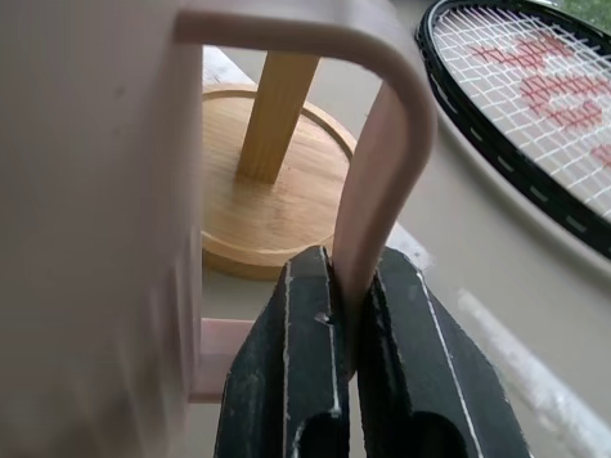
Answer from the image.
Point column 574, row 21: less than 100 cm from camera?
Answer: yes
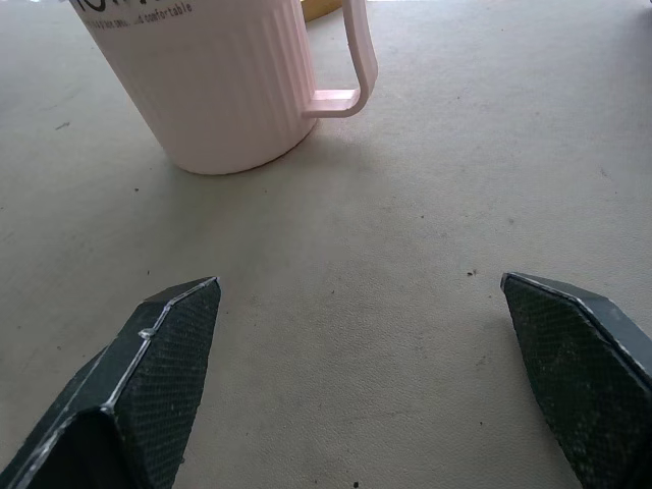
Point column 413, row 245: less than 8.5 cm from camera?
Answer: no
